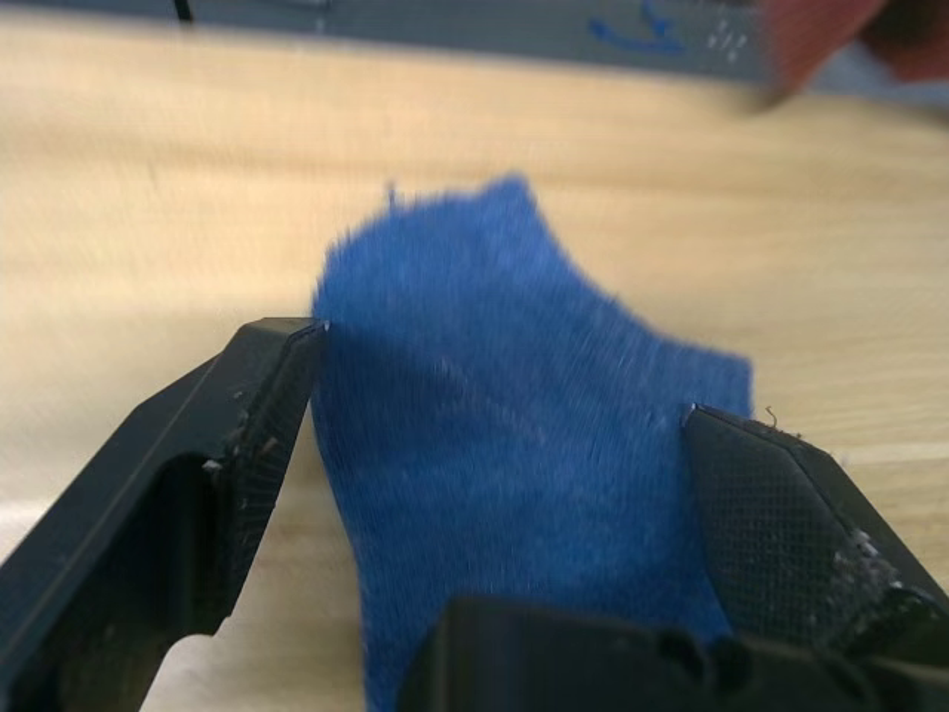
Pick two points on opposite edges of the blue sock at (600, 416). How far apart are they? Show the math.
Actual span ≈ 8.3 cm
Opposite edges: (326, 468), (749, 388)
Span in pixels = √((749 - 326)² + (468 - 388)²) = 430 px
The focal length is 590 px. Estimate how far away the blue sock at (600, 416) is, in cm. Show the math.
Distance from the camera = focal length · actual span / span in pixels = 590 · 8.3 / 430 = 11.4 cm
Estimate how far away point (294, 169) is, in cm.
12.2
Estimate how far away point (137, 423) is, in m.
0.065
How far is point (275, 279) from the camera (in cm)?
11.3
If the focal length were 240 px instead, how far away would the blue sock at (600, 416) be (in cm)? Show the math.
Distance from the camera = focal length · actual span / span in pixels = 240 · 8.3 / 430 = 4.6 cm
